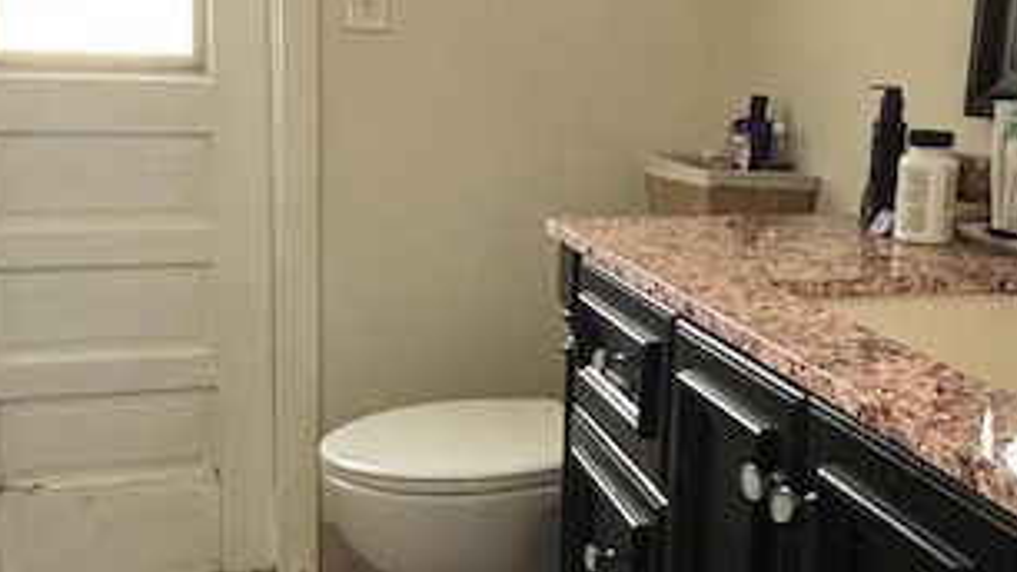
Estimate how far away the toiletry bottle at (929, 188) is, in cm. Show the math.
Endpoints: (930, 131), (923, 246)
True size ≈ 14.3 cm
Size in pixels = √((930 - 923)² + (246 - 131)²) = 115 px
Focal length ≈ 1130 px
Distance from the camera = focal length · true size / size in pixels = 1130 · 14.3 / 115 = 140.5 cm
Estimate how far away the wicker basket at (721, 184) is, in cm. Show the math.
Endpoints: (643, 185), (819, 190)
True size ≈ 29.0 cm
Size in pixels = √((819 - 643)² + (190 - 185)²) = 176 px
Distance from the camera = focal length · true size / size in pixels = 1130 · 29.0 / 176 = 186.2 cm
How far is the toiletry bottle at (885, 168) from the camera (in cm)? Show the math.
Endpoints: (895, 85), (873, 232)
True size ≈ 20.1 cm
Size in pixels = √((895 - 873)² + (232 - 85)²) = 149 px
Distance from the camera = focal length · true size / size in pixels = 1130 · 20.1 / 149 = 152.4 cm
